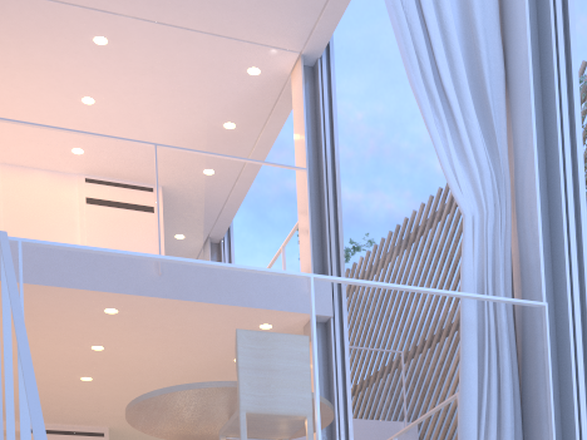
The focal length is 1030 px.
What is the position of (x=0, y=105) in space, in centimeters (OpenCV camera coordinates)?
(-135, -46, 561)

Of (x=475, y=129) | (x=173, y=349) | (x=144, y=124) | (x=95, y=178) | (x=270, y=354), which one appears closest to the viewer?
(x=270, y=354)

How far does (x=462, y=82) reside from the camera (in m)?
3.18

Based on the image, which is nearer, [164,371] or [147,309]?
[147,309]

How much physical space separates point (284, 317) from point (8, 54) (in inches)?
64.2

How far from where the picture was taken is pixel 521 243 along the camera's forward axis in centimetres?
304

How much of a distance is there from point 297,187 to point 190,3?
811 millimetres

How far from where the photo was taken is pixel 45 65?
17.5 ft

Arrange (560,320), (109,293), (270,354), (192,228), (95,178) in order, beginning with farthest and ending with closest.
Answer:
(192,228)
(95,178)
(109,293)
(560,320)
(270,354)

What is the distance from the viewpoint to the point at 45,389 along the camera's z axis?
559 cm

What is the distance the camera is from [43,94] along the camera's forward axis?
5.53m

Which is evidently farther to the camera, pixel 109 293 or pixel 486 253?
pixel 109 293

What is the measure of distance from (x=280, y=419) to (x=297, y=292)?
6.81ft

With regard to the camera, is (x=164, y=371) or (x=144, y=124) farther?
(x=144, y=124)

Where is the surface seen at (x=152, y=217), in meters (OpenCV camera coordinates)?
(-0.76, 0.01, 6.19)

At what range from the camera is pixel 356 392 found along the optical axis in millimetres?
7889

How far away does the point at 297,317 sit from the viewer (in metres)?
4.77

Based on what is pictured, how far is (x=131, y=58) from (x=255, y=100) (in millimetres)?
612

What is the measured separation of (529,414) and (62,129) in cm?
255

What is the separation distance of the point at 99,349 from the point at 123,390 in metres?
0.64

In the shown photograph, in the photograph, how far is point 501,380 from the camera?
286 centimetres

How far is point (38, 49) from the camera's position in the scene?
5.23m

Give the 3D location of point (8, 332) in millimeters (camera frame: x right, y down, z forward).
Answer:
(-591, 230, 2295)
